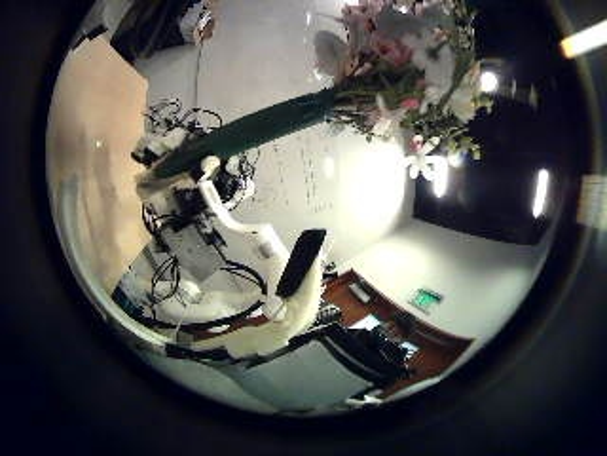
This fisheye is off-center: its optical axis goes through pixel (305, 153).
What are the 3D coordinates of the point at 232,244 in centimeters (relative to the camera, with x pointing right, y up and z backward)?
(-62.6, -76.4, -101.3)

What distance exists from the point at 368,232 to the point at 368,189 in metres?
0.601

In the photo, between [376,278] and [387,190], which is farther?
[387,190]

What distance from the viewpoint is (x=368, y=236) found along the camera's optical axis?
1.611 m

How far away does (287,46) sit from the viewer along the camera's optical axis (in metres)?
1.191

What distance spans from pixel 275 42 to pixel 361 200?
1892 millimetres

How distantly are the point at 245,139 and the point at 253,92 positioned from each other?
114.1 centimetres

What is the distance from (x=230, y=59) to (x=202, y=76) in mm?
282

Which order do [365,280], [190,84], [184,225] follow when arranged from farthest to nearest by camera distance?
[365,280] > [190,84] > [184,225]

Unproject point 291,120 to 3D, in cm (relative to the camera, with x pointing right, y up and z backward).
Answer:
(-1.4, 3.3, -13.6)

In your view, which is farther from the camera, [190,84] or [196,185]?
[190,84]

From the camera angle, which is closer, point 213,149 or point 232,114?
point 213,149

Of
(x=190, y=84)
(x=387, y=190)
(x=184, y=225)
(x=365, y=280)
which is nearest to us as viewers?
(x=184, y=225)

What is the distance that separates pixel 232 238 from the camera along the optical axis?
3.335 ft

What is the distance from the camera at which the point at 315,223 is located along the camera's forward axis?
1315 mm

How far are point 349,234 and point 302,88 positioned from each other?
5.384ft

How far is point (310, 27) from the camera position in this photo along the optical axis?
128.7 centimetres

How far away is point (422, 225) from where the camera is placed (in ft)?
5.764

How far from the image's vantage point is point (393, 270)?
3.989 feet

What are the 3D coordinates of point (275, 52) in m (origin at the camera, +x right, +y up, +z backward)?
(-0.279, 0.956, -1.151)

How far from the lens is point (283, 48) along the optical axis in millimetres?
1177

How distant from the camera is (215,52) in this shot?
37.18 inches

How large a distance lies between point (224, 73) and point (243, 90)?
9.18 inches
